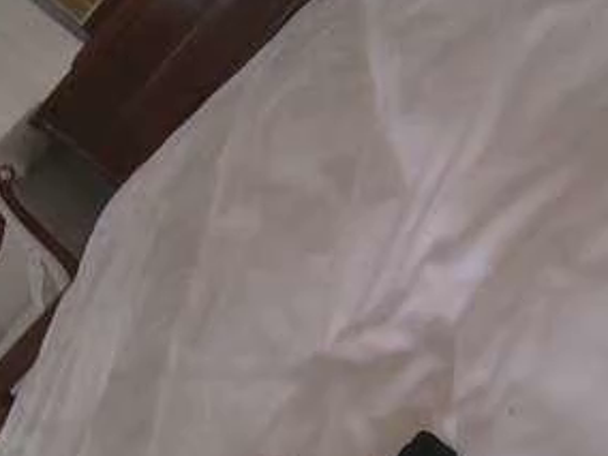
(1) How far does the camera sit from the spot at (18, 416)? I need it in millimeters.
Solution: 1192 millimetres
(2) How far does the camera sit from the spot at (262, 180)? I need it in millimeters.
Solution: 909 millimetres
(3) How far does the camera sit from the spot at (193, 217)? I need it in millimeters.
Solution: 1067 millimetres
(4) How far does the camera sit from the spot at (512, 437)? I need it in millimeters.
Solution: 330 millimetres
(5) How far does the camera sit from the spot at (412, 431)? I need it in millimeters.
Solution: 405 millimetres
